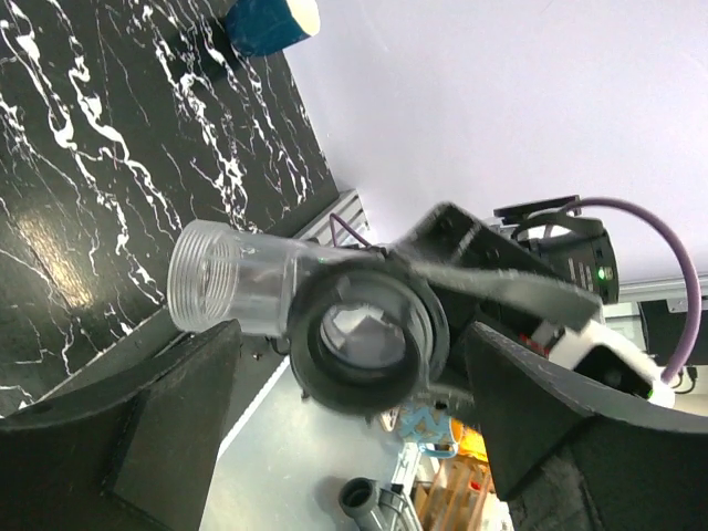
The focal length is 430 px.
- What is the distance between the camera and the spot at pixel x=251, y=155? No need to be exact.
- approx. 24in
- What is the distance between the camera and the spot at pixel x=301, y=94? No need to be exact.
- approx. 29in
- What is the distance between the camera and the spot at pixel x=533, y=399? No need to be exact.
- approx. 4in
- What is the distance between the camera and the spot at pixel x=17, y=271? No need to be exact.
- approx. 13in
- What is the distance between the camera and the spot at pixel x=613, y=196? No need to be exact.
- approx. 28in
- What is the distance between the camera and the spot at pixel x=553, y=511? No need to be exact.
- approx. 3in
